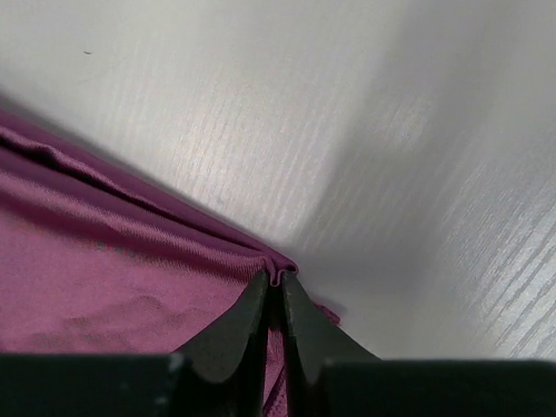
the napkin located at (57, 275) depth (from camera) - 18.2 cm
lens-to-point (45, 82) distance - 17.2 cm
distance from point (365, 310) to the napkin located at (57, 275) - 12.9 cm
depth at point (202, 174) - 15.5 cm
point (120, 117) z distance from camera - 16.2 cm
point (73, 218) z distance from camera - 17.0 cm
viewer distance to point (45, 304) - 18.9 cm
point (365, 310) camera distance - 14.4 cm
